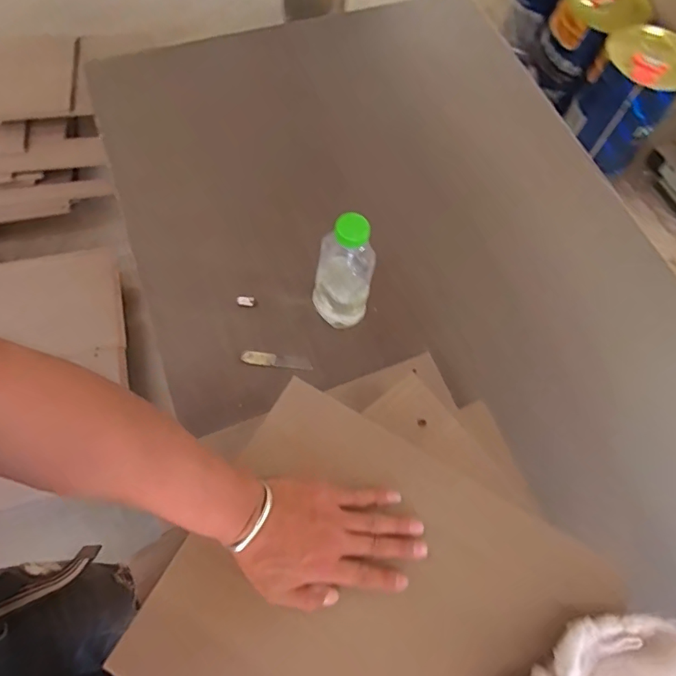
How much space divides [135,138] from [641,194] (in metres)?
1.602

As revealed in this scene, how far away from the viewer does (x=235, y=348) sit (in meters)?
0.721

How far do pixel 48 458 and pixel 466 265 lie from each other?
0.596m

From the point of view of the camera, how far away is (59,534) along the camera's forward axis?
1126 mm

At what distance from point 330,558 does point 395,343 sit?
0.372 m

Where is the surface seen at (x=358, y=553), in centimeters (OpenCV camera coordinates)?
(1.9, 20.0, 44.0)

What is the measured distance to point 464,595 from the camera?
0.456 meters

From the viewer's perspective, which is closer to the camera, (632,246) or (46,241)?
(632,246)

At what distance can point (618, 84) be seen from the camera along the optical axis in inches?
51.36

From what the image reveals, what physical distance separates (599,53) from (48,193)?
62.70 inches

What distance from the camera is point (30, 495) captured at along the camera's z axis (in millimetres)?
1102

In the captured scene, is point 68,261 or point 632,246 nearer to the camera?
point 632,246

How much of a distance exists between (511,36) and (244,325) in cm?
168.6

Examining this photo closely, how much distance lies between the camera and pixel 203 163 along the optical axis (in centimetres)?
83.8

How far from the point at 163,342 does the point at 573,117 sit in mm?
1420

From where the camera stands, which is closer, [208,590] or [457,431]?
[208,590]

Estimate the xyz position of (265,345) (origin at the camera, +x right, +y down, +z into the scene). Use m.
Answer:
(-0.111, 0.011, 0.729)

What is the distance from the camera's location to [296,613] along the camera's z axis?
452 millimetres

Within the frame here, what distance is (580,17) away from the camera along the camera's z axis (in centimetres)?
141.5

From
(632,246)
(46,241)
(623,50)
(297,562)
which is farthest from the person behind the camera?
(46,241)

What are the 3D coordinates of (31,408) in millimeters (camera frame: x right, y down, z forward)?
(-167, 38, 258)

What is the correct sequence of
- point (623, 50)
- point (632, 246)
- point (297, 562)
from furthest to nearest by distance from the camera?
point (623, 50) > point (632, 246) > point (297, 562)

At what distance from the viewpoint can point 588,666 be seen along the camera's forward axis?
0.394 metres
